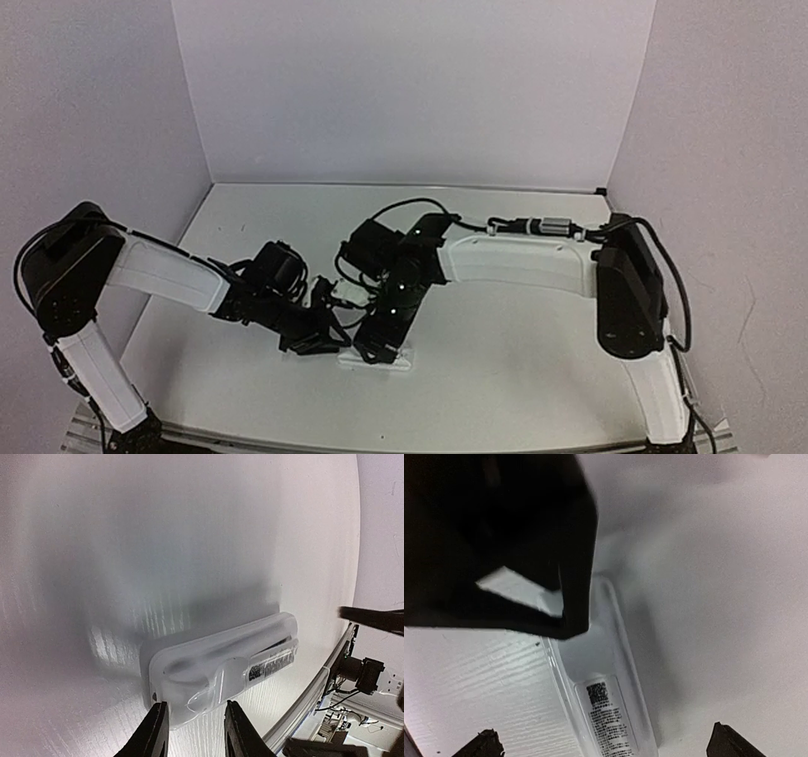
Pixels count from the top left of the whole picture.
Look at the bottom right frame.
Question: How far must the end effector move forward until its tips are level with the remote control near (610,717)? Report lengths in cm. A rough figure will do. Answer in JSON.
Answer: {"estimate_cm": 4}

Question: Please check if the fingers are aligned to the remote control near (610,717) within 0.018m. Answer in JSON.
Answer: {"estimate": false}

